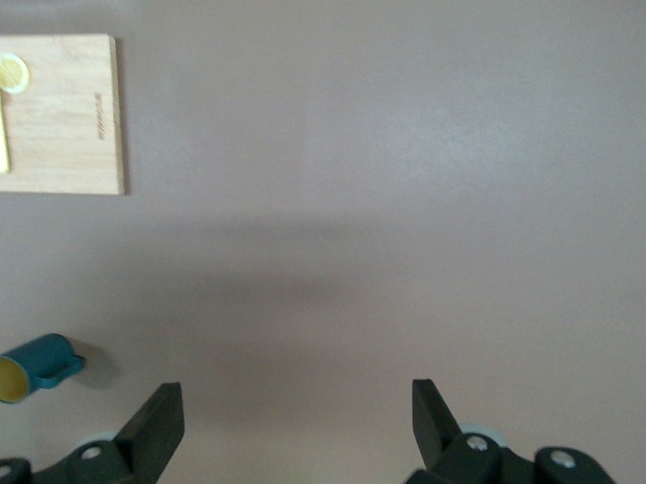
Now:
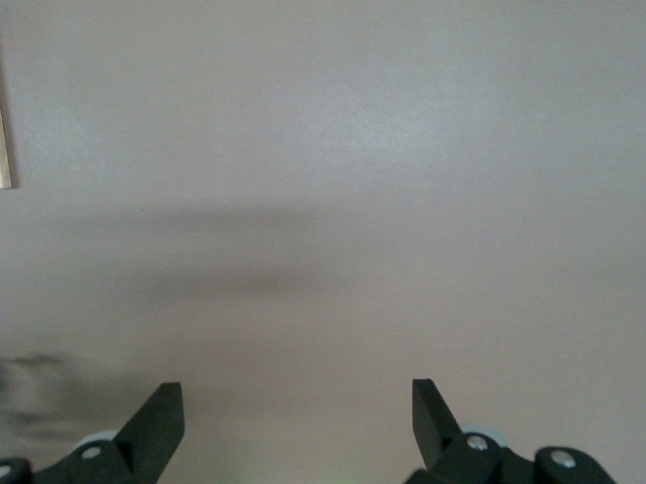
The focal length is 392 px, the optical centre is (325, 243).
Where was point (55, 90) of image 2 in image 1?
[165, 107]
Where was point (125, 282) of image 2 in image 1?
[215, 284]
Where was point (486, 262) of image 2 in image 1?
[578, 280]
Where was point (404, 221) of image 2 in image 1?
[490, 234]
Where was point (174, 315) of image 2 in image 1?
[258, 317]
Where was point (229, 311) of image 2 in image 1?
[310, 316]
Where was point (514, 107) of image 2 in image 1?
[617, 117]
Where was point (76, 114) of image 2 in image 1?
[181, 128]
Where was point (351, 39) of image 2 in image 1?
[442, 53]
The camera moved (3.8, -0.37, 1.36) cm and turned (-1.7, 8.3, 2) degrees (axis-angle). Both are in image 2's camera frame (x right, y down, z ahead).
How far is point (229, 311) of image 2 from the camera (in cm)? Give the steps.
Match in image 1: (310, 316)
Lens distortion: small
Corrected for the turn = (310, 316) rotated by (1.7, -8.3, -2) degrees = (255, 307)
Disparity in x = 255 − 229 = 26 px
Pixels from centre = 255 − 325 = -70 px
Depth = (focal length × move right − pixels from centre × move ahead) ÷ disparity = (392 × 3.8 − (-70) × 1.36) ÷ 26 = (1489.6 − (-95.2)) ÷ 26 = 1584.8 ÷ 26 = 61.0 cm
